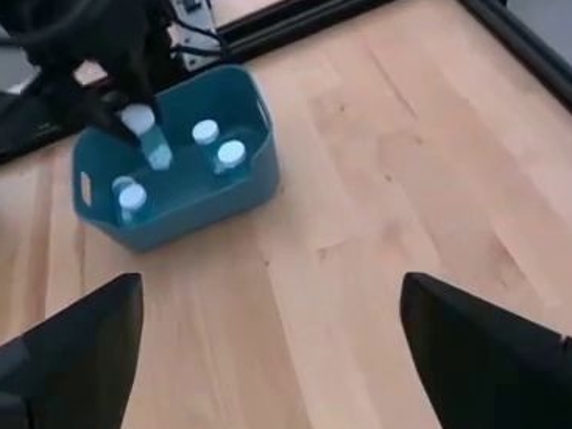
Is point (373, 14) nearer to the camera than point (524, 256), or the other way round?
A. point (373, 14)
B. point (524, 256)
B
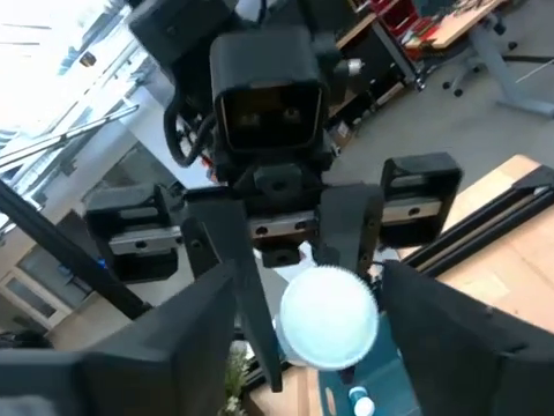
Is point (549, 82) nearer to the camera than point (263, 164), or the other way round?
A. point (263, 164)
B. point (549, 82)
A
